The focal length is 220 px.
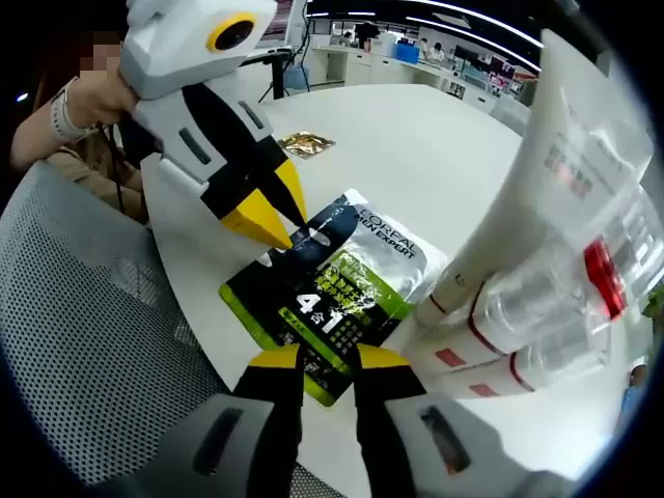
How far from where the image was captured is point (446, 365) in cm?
9.1

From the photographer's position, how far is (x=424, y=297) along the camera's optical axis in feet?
0.455

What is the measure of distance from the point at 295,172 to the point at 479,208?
23.6 cm

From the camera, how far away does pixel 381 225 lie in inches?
7.76

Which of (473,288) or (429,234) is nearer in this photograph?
(473,288)

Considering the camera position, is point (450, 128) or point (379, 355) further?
point (450, 128)

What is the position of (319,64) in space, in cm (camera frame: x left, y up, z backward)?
(17.0, 285.7, -250.8)

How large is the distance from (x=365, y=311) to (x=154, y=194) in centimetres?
29.3

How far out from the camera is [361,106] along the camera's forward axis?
1.322ft

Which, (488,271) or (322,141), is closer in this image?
(488,271)

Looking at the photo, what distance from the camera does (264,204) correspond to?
4.74 inches

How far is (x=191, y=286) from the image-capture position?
0.152 meters

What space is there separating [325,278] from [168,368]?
144 millimetres

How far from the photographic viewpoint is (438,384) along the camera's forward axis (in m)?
0.109

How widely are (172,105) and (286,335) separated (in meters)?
0.157

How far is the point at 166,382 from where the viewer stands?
0.102 meters

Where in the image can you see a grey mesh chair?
(93,363)

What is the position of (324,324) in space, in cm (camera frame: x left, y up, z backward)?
(0.4, -5.1, -14.2)
